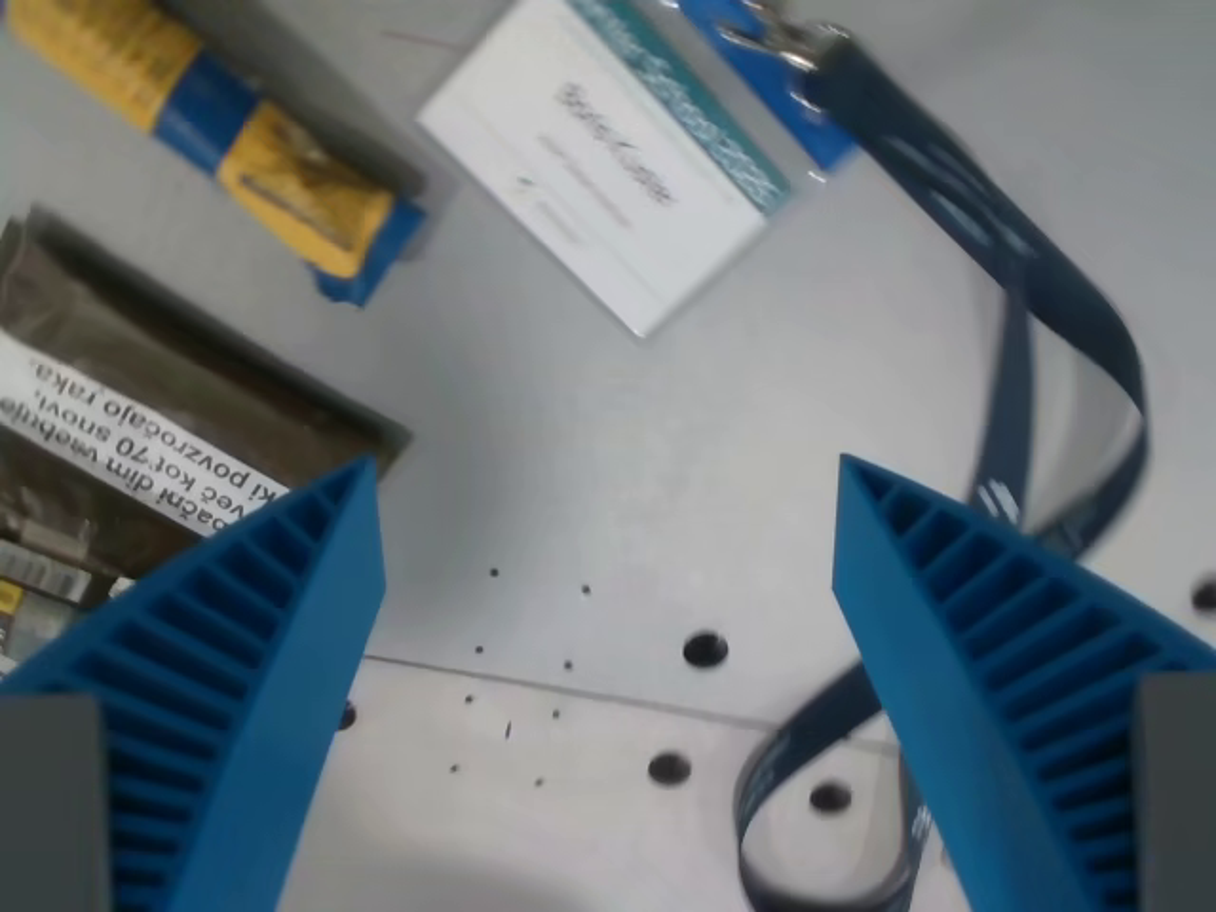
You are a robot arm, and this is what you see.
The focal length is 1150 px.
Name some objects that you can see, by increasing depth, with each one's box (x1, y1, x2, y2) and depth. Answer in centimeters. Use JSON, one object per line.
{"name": "yellow blue tube", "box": [0, 0, 424, 306], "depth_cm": 32.9}
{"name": "white name badge", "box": [420, 0, 790, 336], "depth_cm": 36.8}
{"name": "dark blue lanyard", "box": [735, 38, 1150, 912], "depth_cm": 38.9}
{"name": "brown tobacco pouch", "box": [0, 217, 408, 580], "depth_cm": 40.8}

